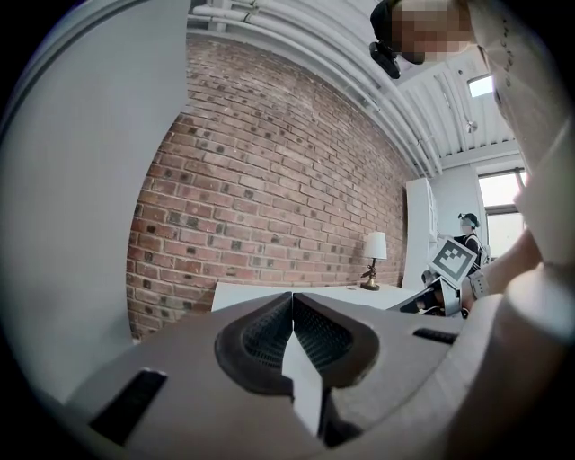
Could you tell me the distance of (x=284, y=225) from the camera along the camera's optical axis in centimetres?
65.5

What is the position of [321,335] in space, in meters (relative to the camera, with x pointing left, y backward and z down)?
(-0.020, -0.070, 0.067)

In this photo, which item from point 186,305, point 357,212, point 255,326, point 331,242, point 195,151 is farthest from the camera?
point 357,212

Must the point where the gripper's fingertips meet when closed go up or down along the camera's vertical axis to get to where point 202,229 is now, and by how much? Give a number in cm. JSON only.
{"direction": "up", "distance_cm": 4.9}

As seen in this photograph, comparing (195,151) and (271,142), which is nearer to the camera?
(195,151)

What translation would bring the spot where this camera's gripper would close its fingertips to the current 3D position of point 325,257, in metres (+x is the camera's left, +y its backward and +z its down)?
(-0.204, -0.654, 0.116)

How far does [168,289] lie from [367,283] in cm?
107.7

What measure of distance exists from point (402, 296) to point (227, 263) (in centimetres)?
96.2

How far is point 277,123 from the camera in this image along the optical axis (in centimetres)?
65.4

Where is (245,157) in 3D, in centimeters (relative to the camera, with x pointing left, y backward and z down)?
(20.4, -57.7, -33.3)

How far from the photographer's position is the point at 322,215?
76.5 centimetres

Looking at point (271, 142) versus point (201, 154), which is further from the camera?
point (271, 142)

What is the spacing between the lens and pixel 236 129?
1.823 ft

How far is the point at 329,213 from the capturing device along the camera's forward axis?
78.8 centimetres

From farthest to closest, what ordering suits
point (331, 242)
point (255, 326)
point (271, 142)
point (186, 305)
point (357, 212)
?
point (357, 212) > point (331, 242) > point (271, 142) > point (186, 305) > point (255, 326)

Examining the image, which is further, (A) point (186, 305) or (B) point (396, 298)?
(B) point (396, 298)

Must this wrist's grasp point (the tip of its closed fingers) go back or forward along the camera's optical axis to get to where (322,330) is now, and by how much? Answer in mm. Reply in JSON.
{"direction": "back", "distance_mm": 40}

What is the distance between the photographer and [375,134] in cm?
118.2

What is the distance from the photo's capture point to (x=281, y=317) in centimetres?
8.9

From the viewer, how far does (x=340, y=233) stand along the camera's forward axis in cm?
82.7

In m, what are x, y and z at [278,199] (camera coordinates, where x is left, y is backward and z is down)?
(0.054, -0.645, -0.143)

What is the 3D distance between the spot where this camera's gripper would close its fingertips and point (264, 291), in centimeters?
47.8

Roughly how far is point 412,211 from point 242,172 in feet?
5.705

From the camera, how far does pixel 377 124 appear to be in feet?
4.125

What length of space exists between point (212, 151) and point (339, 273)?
37.90 inches

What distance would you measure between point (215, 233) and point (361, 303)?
2.310ft

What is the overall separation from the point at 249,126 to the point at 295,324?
2.639 ft
